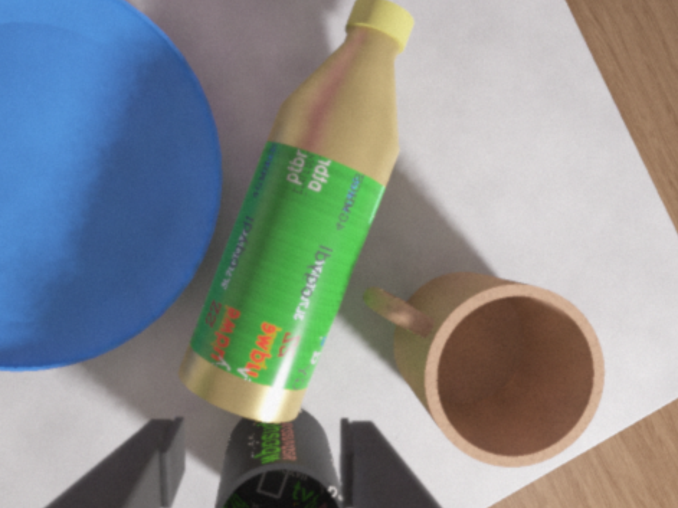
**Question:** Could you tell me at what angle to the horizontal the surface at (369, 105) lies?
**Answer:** 29 deg

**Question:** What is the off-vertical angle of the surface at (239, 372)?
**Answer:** 82 deg

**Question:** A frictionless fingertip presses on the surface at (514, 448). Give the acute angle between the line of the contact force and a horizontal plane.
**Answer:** 1 deg

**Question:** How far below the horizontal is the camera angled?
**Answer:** 82 deg

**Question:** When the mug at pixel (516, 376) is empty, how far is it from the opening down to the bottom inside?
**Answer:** 0.063 metres

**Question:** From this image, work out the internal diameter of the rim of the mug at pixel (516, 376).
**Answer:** 0.069 metres

